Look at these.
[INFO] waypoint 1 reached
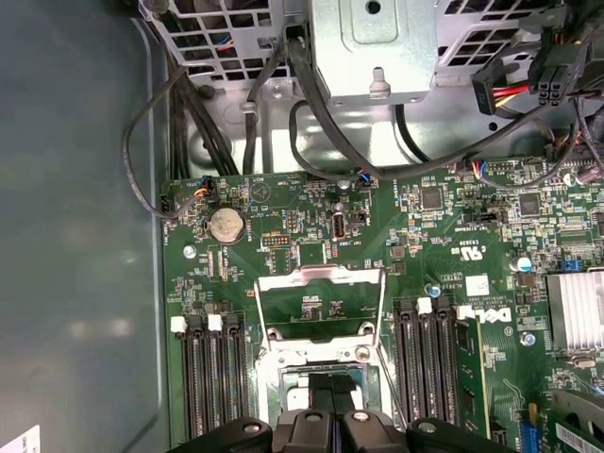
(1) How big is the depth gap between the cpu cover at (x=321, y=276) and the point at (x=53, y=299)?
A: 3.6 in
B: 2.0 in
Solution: A: 3.6 in
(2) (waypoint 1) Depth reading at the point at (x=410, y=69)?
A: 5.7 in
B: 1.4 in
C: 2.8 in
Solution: A: 5.7 in
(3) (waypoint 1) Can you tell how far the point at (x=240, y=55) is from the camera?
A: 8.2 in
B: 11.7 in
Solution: A: 8.2 in
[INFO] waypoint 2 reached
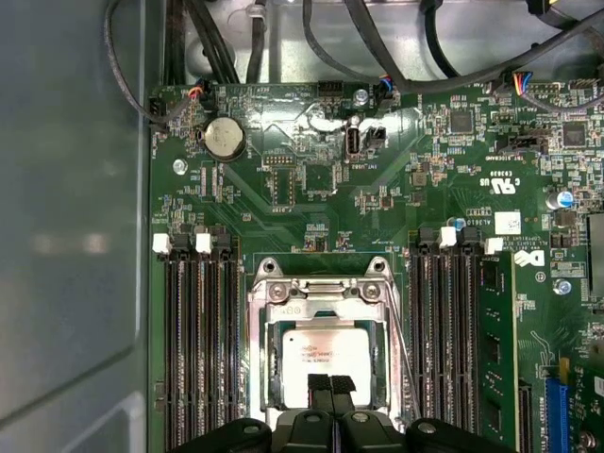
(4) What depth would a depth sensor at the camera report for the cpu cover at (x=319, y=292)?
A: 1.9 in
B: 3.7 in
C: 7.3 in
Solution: C: 7.3 in
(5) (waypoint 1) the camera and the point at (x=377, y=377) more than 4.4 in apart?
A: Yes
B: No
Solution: A: Yes
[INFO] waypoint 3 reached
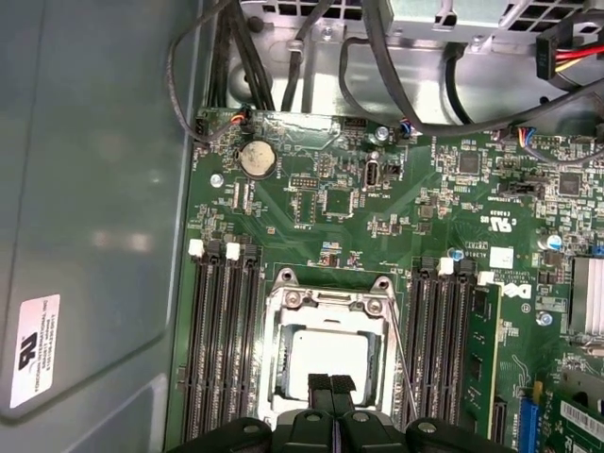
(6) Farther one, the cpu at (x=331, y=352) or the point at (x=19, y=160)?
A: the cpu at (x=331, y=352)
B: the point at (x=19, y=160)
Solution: A: the cpu at (x=331, y=352)
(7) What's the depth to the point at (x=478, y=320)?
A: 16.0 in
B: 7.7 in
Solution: B: 7.7 in
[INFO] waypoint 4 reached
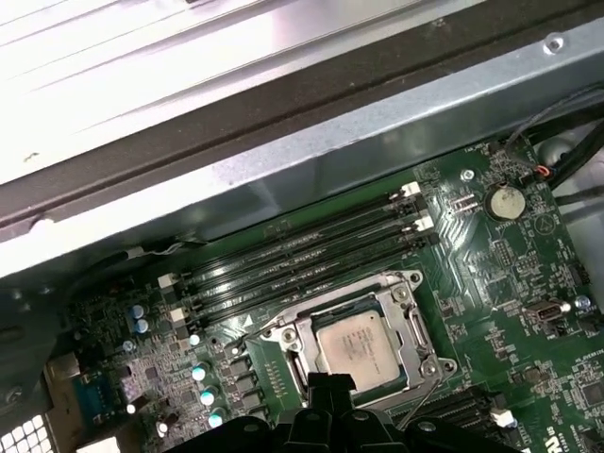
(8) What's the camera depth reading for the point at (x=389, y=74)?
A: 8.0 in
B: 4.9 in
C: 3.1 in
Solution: C: 3.1 in
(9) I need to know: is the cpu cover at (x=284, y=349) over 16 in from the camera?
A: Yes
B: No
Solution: B: No
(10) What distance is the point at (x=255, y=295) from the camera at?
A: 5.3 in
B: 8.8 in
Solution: B: 8.8 in
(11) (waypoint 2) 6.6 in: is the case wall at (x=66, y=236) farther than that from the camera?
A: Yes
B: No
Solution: B: No
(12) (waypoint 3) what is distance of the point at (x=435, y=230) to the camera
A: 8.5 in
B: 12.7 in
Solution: A: 8.5 in
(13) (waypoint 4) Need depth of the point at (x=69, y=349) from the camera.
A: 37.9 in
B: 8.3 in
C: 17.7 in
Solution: B: 8.3 in
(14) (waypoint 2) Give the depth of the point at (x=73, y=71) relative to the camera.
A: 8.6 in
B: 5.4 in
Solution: B: 5.4 in
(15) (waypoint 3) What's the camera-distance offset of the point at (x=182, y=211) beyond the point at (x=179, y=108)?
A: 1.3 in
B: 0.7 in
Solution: A: 1.3 in
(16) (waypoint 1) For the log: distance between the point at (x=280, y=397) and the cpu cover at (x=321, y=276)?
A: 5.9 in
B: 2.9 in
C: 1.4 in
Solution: B: 2.9 in
